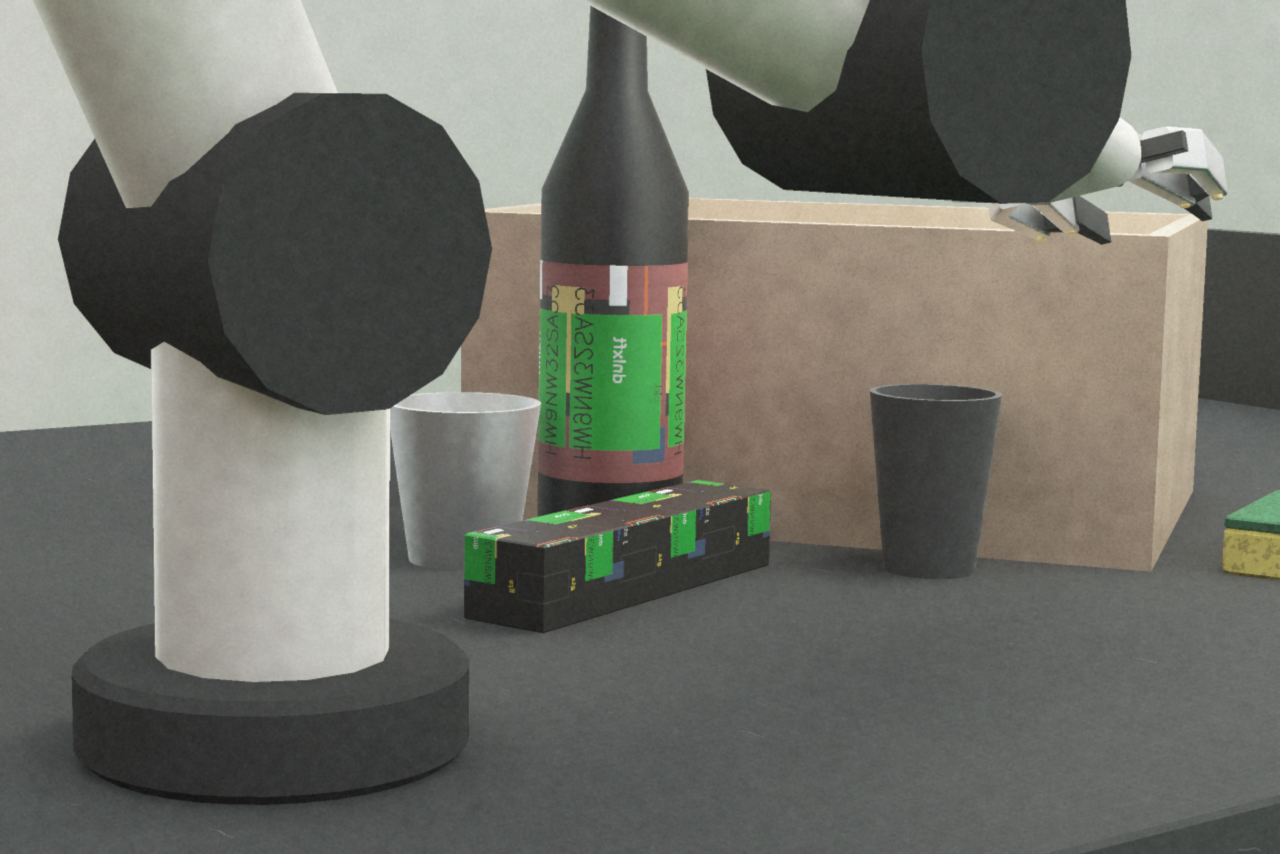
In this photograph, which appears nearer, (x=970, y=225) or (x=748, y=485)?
(x=748, y=485)

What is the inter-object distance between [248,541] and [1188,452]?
2.417 ft

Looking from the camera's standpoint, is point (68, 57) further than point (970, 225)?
No

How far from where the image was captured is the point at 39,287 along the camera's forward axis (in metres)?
5.366

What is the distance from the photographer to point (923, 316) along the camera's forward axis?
115.4 cm

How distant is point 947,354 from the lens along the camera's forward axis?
45.39 inches

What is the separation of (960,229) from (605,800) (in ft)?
1.605

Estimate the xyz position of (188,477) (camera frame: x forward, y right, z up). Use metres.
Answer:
(0.751, -0.152, -0.017)

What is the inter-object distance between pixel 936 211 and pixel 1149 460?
31.6 centimetres

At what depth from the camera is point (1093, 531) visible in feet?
3.744

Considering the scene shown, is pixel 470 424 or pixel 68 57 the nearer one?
pixel 68 57

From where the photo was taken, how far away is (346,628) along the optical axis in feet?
2.507

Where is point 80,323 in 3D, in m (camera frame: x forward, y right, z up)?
(5.303, -1.329, 0.246)

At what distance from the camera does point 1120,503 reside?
3.723 feet

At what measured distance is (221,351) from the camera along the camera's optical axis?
0.718 metres

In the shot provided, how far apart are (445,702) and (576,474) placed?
37.5 cm

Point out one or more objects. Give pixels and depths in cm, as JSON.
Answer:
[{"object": "cup", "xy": [932, 475], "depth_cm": 109.3}]

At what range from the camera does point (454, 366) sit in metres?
4.701
